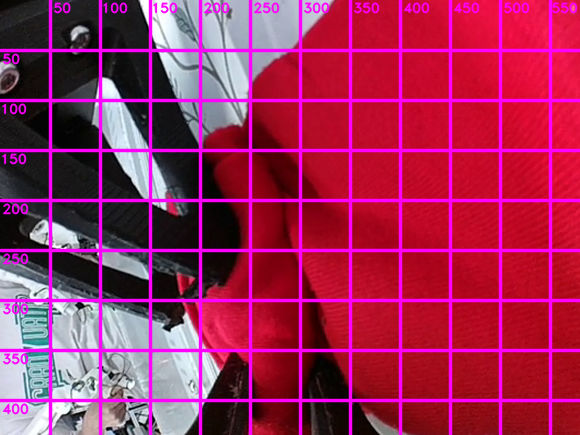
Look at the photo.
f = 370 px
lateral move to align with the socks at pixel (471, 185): right: 0.028 m
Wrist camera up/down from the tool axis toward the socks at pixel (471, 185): up
